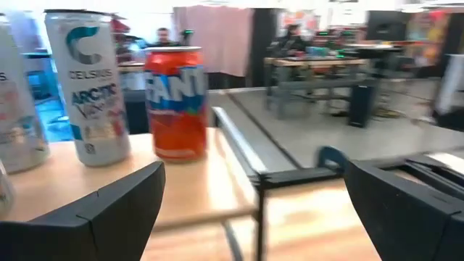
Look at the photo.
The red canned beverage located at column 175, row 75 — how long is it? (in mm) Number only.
121

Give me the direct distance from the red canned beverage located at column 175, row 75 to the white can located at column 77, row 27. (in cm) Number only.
9.2

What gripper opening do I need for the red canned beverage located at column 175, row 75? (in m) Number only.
0.064

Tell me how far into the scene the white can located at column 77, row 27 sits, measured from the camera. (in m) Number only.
0.207

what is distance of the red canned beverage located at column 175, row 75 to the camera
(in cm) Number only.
23.6

